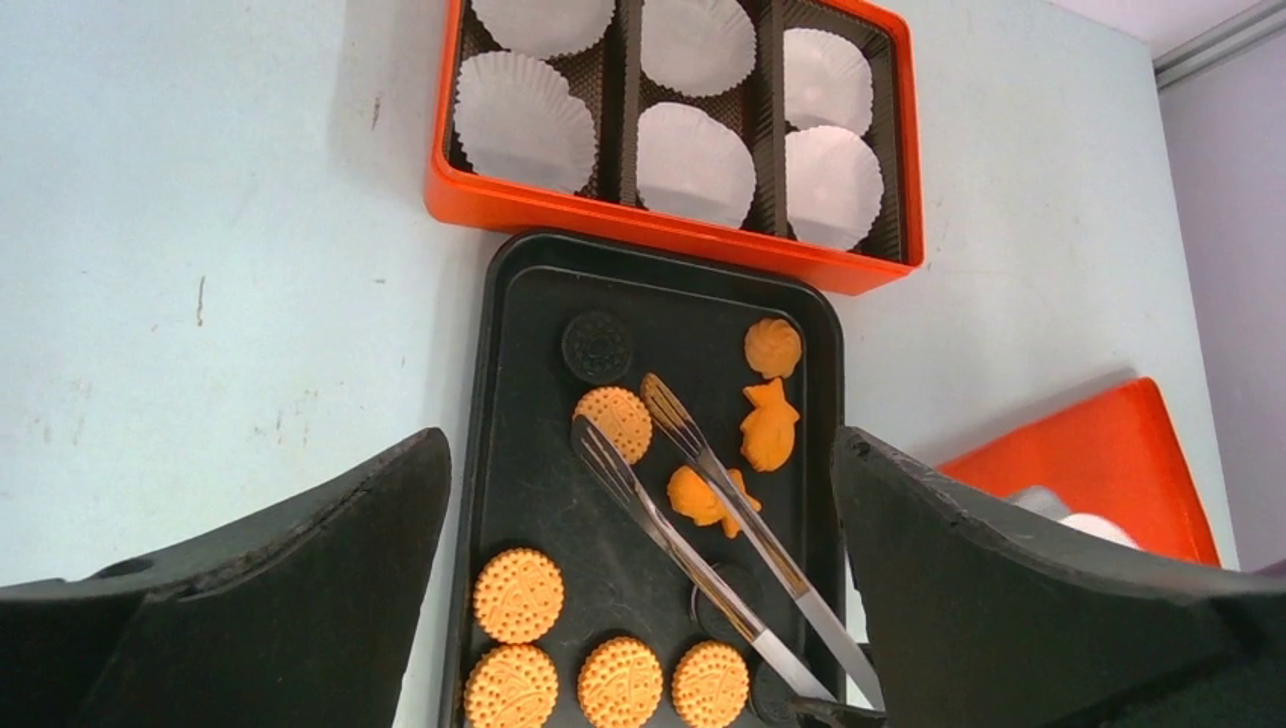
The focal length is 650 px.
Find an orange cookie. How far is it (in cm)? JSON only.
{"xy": [617, 686], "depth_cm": 35.4}
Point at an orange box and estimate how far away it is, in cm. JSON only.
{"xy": [470, 200], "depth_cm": 34.3}
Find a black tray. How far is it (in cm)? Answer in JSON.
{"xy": [689, 302], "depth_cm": 42.6}
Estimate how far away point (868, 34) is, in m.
0.48
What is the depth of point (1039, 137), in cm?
60.8
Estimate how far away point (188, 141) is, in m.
0.33
